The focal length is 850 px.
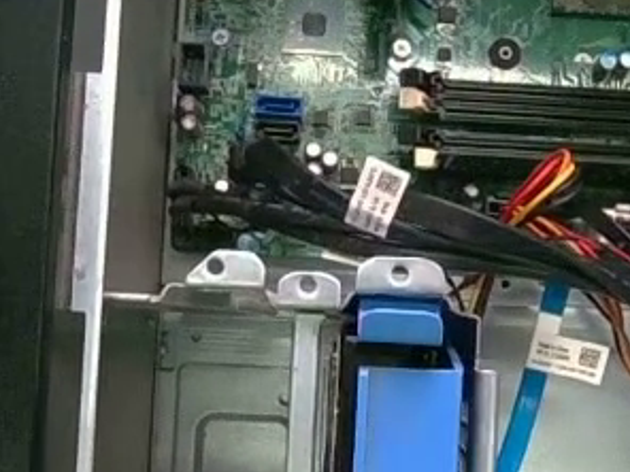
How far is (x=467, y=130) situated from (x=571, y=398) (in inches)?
4.30

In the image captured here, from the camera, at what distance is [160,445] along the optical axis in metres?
0.317

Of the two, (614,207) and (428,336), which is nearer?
(428,336)

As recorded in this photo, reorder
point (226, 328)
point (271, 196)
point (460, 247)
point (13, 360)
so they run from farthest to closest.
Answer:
point (226, 328) > point (271, 196) > point (460, 247) > point (13, 360)

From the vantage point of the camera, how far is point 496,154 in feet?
0.962

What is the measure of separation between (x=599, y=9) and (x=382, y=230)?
14.0 centimetres

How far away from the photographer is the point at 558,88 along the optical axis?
30.5 centimetres

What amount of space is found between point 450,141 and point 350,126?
0.038m

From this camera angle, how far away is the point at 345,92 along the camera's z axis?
0.314 m

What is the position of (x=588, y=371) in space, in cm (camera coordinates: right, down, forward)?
(8.7, 4.3, 25.9)

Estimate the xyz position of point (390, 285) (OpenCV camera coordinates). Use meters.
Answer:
(0.015, 0.010, 0.165)

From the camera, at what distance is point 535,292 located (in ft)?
1.025

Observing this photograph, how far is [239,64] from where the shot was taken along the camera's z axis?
1.036 ft

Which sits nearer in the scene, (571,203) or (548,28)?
(571,203)

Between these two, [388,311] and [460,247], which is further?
[460,247]

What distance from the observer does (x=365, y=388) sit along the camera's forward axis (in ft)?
0.541

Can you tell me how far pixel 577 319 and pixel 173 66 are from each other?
174mm

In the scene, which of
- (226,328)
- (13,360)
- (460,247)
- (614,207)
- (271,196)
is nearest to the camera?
(13,360)

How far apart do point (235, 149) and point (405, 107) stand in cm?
6.1

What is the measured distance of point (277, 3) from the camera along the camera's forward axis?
0.318m

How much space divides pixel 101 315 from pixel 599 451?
0.222 metres

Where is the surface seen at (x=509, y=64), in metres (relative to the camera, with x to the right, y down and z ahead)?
(0.073, -0.063, 0.313)

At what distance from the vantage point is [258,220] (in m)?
0.259
